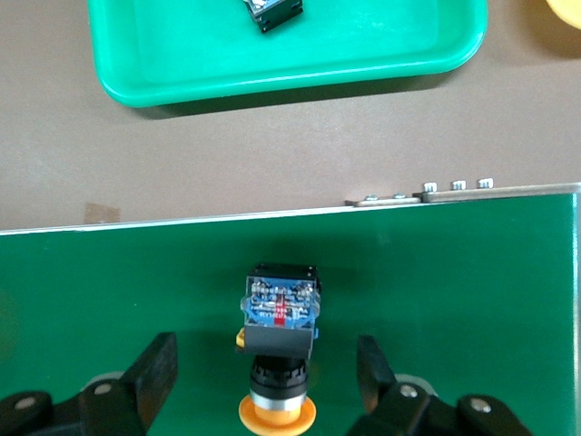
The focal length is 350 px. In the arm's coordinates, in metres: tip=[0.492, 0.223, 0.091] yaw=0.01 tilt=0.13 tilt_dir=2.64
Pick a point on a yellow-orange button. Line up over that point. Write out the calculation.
Yellow-orange button: at (278, 420)
Spot straight below the gripper: (269, 347)
Error right in the image ≈ 0.006 m
Error up in the image ≈ -0.026 m
Image right, in the arm's axes = (cos(yaw), sin(yaw)) = (cos(0.01), sin(0.01)) = (1.000, 0.010)
Image up, in the arm's axes = (-sin(yaw), cos(yaw)) = (-0.010, 1.000)
Move = error right × image right + error up × image up = 0.006 × (1.000, 0.010) + (-0.026) × (-0.010, 1.000) = (0.006, -0.026) m
Target = tip + move = (0.492, 0.223) + (0.006, -0.026) = (0.498, 0.197) m
Distance to move = √(0.006² + (-0.026)²) = 0.027 m
Already lined up (within 0.02 m)? 0.027 ≥ 0.02, so no
